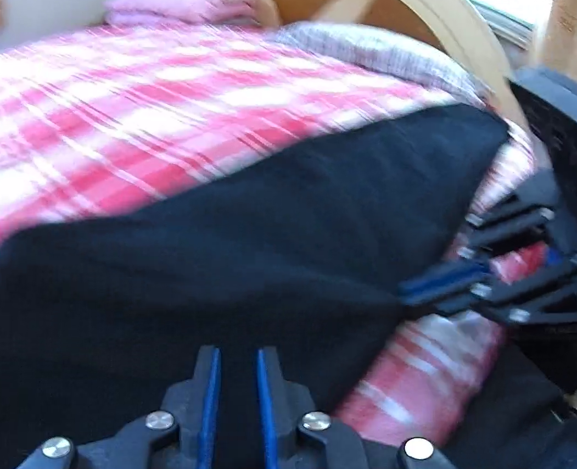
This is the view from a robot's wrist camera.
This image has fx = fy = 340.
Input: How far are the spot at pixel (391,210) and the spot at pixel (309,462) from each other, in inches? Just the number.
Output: 8.2
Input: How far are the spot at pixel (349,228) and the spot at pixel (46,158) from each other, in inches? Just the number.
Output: 10.4
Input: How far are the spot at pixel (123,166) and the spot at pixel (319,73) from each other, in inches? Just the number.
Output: 21.4
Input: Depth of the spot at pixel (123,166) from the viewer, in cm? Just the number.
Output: 24.3
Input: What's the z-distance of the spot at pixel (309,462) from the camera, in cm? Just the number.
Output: 6.4
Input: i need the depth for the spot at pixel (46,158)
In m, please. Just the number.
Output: 0.241
